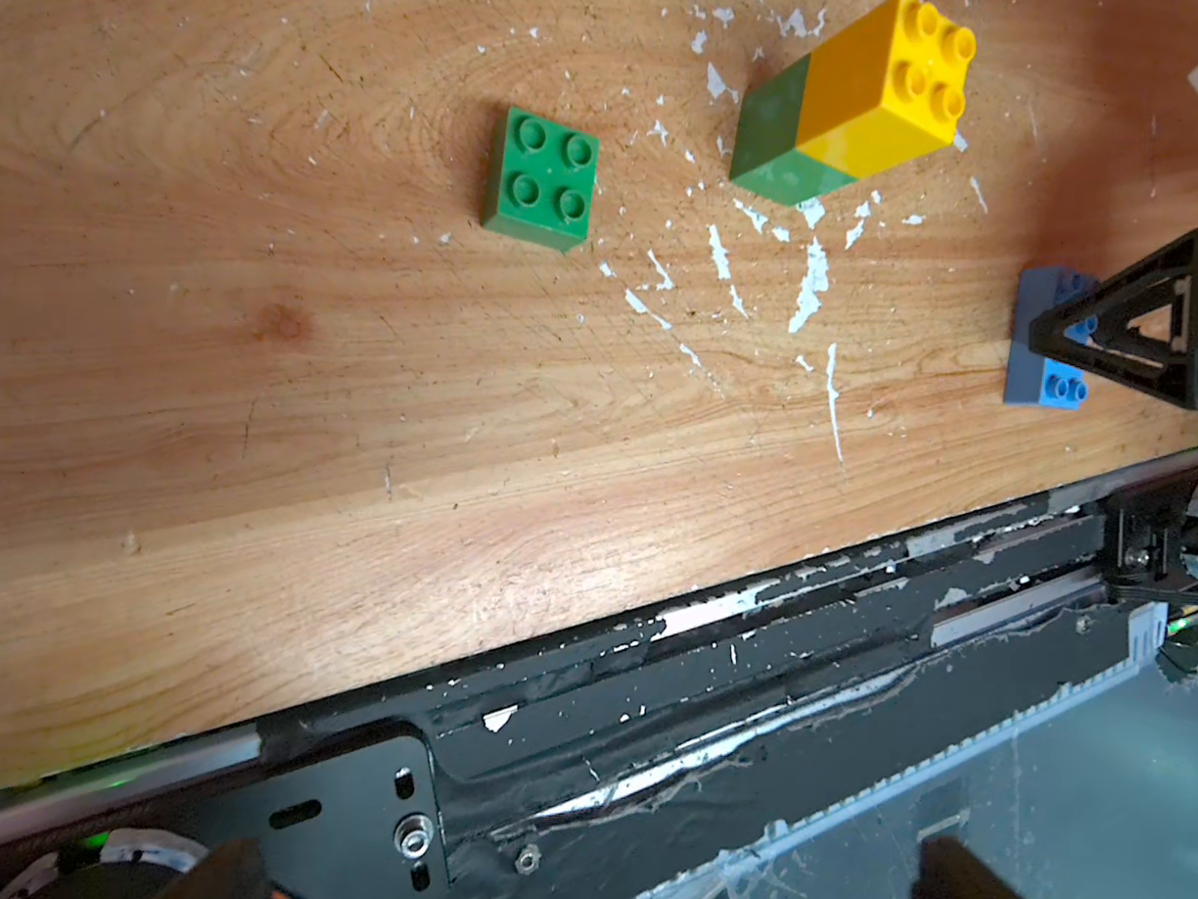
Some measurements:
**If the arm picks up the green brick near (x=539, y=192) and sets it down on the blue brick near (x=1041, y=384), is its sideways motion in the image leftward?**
No

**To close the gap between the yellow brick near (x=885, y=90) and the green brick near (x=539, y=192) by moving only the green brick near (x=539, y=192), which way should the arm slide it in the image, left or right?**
Right

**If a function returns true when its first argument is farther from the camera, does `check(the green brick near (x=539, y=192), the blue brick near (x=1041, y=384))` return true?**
No

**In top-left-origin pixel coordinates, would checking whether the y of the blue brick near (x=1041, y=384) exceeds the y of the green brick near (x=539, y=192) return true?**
Yes

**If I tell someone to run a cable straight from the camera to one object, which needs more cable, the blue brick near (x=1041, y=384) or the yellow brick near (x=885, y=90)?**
The blue brick

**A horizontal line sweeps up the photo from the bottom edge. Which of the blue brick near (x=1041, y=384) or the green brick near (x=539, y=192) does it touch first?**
The blue brick

